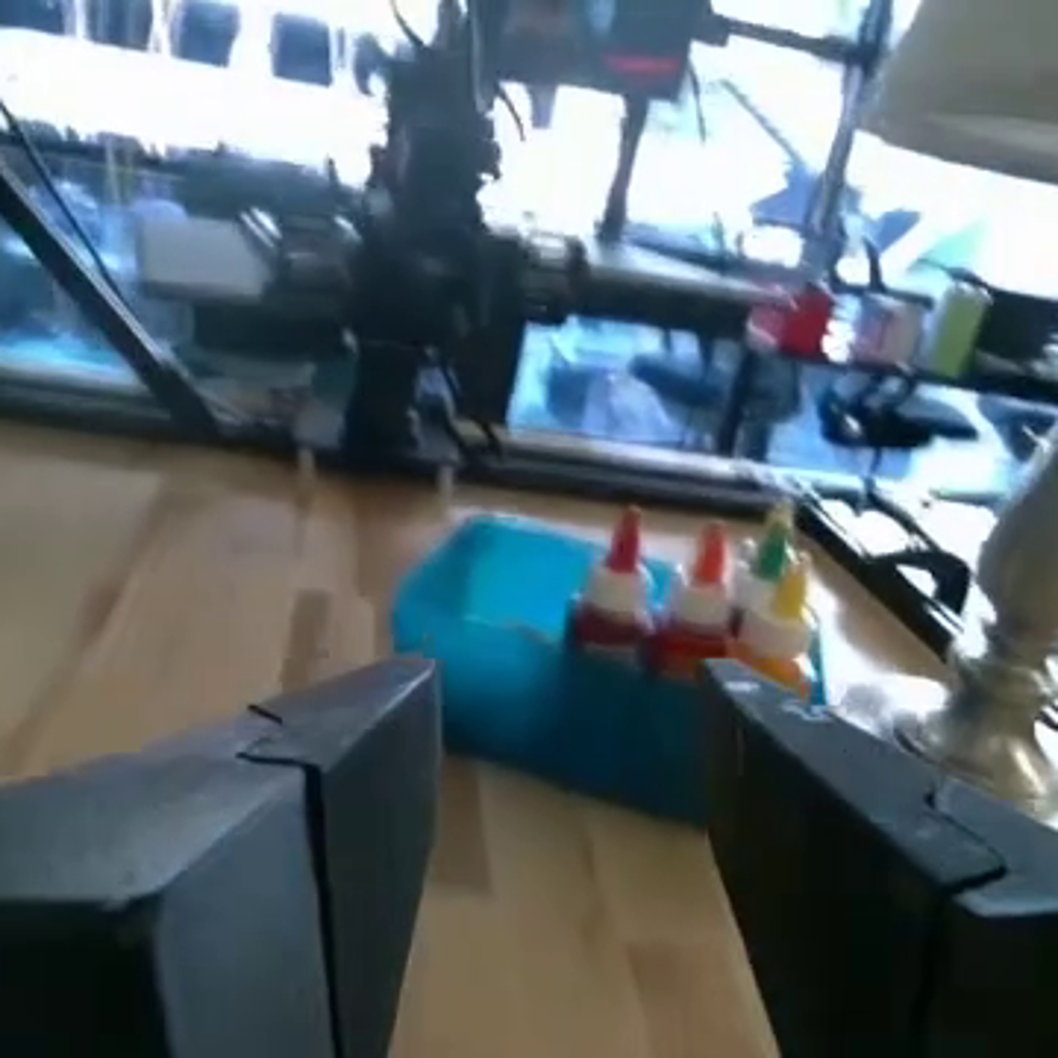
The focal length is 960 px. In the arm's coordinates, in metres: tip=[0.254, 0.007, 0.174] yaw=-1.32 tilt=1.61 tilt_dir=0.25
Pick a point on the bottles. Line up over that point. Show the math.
Bottles: pixel (689, 589)
Where the gripper would land: below the image
Gap right in the image ≈ 0.082 m
Gap up in the image ≈ 0.256 m
Image right, in the arm's axes = (cos(yaw), sin(yaw)) = (cos(-1.32), sin(-1.32)) = (0.248, -0.969)
Image up, in the arm's axes = (-sin(yaw), cos(yaw)) = (0.969, 0.248)
Move = gap right · image right + gap up · image up = 0.082 · (0.248, -0.969) + 0.256 · (0.969, 0.248) = (0.268, -0.016) m
New position = tip + move = (0.254, 0.007) + (0.268, -0.016) = (0.522, -0.009) m
Length of the move = √(0.268² + (-0.016)²) = 0.268 m
Lined up before the move (within 0.02 m)? 0.268 ≥ 0.02, so no
